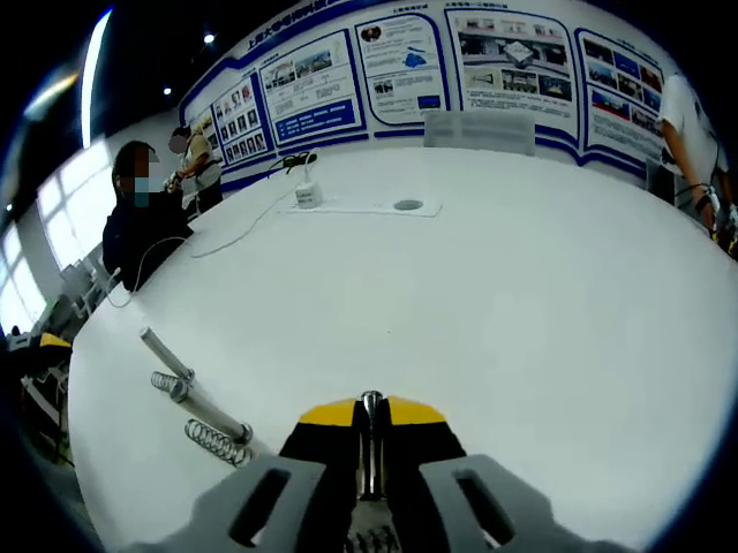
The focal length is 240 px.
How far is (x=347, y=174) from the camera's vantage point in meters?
0.55

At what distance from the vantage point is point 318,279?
8.84 inches

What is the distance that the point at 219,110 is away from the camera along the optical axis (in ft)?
7.13

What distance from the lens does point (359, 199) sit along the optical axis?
383mm

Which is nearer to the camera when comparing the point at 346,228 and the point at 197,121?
the point at 346,228

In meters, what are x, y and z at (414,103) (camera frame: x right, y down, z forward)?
(0.332, -1.463, 1.528)

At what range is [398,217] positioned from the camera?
0.998 feet

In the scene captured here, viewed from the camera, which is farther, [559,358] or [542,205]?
[542,205]

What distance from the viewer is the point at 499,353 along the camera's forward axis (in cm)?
13.3

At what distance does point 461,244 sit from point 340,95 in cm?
225.3

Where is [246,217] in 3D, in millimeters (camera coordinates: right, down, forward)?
(-267, -143, 447)

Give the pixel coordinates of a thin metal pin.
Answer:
(369, 444)

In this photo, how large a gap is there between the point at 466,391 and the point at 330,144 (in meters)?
2.51

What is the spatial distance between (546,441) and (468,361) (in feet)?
0.23

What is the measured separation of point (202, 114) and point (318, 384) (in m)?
4.30

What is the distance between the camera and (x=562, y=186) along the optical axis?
1.192ft

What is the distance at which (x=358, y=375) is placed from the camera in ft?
0.46

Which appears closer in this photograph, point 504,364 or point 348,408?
point 348,408
